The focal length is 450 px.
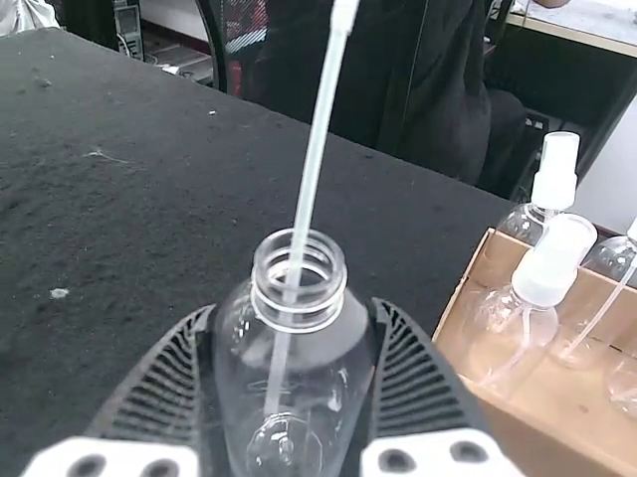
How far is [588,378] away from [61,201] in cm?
41.3

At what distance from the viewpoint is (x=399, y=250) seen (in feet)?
1.173

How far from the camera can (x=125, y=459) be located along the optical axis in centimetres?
7.5

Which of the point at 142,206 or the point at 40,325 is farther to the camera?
the point at 142,206

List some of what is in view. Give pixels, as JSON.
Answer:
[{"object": "tube", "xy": [317, 149]}, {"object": "cardboard box", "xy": [499, 393]}]

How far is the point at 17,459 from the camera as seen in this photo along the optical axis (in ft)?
0.724

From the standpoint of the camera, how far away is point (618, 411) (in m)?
0.287

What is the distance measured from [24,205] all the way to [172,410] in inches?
13.33

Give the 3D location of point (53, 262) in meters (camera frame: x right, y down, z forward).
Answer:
(-0.181, 0.020, 0.317)

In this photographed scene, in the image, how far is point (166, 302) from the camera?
301mm

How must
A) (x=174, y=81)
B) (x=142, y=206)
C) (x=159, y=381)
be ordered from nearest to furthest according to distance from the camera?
(x=159, y=381)
(x=142, y=206)
(x=174, y=81)

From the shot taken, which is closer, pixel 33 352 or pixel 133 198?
pixel 33 352

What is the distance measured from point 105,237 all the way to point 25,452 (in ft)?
0.524

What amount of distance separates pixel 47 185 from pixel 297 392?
1.164 feet

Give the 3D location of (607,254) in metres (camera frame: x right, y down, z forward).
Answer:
(0.183, 0.013, 0.281)

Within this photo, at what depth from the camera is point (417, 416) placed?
0.088 m

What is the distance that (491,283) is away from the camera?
0.339m

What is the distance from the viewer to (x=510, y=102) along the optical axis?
106.2 cm
